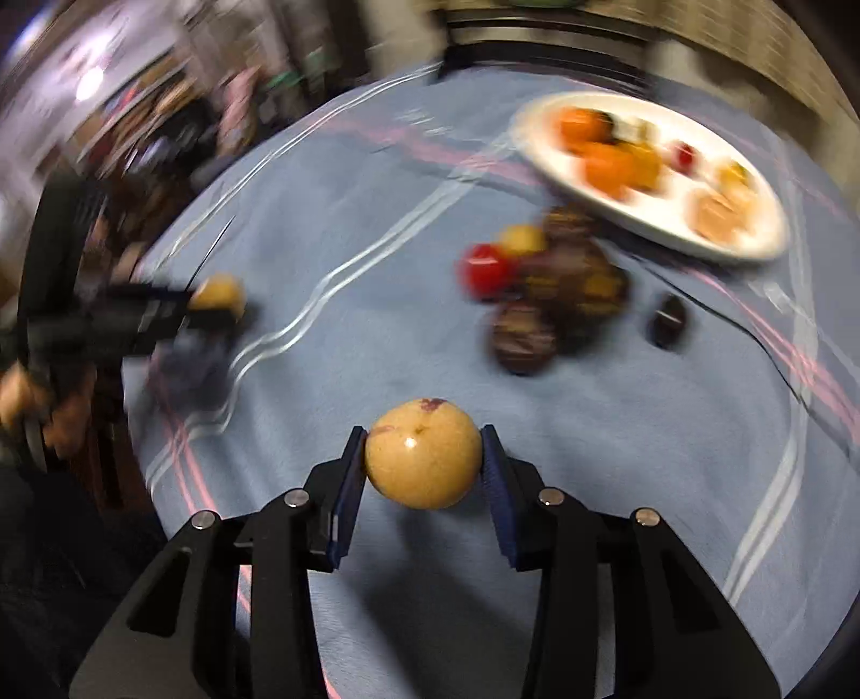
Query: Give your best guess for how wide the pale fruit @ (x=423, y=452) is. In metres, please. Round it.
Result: 0.04 metres
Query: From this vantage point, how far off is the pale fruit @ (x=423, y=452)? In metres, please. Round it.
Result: 0.10 metres
